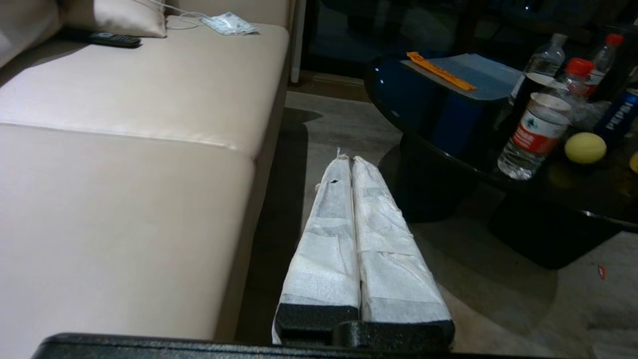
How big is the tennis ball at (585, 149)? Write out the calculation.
True span ≈ 6.5 cm
Edge pixels: (585, 132), (585, 163)
Span in pixels = 163 − 132 = 31 px
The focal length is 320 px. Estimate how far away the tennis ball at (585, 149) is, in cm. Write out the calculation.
Distance from the camera = focal length × true span / span in pixels = 320 × 6.5 / 31 = 67.1 cm
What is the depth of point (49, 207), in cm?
39.3
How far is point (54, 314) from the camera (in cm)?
29.6
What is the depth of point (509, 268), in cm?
101.3
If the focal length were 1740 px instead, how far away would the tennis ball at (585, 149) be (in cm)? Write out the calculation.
Distance from the camera = focal length × true span / span in pixels = 1740 × 6.5 / 31 = 364.8 cm
